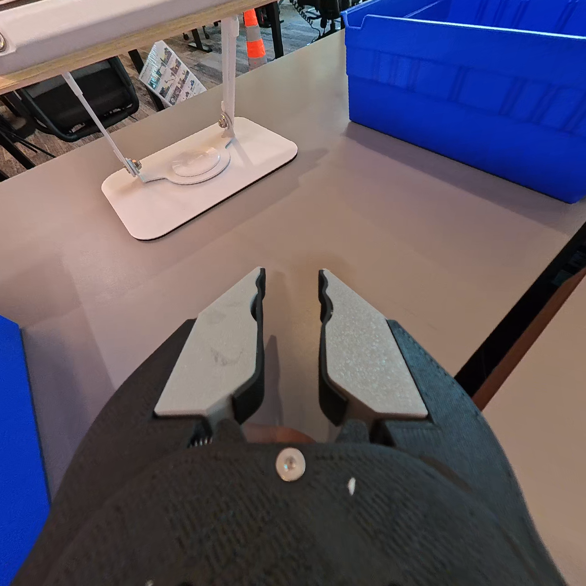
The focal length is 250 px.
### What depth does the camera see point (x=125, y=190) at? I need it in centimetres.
It's roughly 30.8 cm from the lens.

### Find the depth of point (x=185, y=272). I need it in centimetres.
I'd say 22.9 cm.

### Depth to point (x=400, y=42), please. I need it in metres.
I'd estimate 0.230 m.

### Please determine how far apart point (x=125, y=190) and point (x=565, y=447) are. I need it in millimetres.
Just about 449 mm.

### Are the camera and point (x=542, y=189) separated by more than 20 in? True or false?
false

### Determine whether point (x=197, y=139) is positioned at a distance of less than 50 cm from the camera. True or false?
true

